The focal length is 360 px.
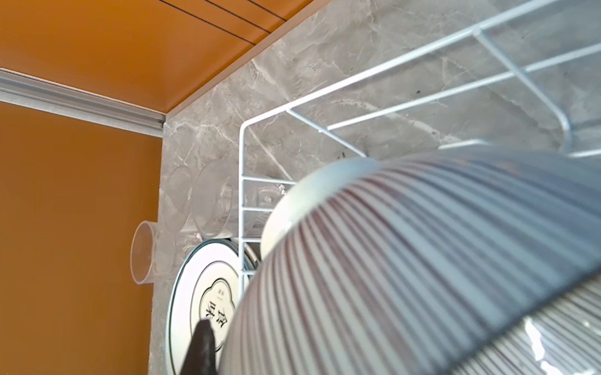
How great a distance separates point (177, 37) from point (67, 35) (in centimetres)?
17.5

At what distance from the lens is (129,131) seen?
74.5 centimetres

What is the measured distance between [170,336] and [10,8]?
0.486 metres

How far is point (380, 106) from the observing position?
0.375 metres

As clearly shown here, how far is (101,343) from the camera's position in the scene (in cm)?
65.2

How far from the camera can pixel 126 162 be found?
731 mm

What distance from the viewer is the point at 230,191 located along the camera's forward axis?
20.84 inches

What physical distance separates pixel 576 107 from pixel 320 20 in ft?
0.894

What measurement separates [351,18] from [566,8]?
19.3 centimetres

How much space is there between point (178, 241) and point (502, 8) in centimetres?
53.6

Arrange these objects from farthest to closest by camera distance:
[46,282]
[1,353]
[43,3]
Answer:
[46,282]
[1,353]
[43,3]

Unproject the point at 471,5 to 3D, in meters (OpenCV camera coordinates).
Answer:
(0.143, -0.147, 0.324)

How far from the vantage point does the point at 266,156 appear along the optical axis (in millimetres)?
487

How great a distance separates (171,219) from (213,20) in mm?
346

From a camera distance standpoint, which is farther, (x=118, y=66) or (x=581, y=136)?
(x=118, y=66)

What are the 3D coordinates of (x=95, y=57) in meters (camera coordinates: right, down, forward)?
(-0.353, -0.208, 0.555)

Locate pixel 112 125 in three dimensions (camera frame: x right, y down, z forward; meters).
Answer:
(-0.404, -0.123, 0.715)

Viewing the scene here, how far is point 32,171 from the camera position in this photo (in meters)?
0.595

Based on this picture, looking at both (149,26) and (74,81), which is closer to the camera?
(149,26)

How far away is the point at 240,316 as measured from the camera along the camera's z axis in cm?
8.5

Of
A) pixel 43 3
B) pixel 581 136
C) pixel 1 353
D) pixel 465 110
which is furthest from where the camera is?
pixel 1 353

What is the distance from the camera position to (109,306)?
668mm
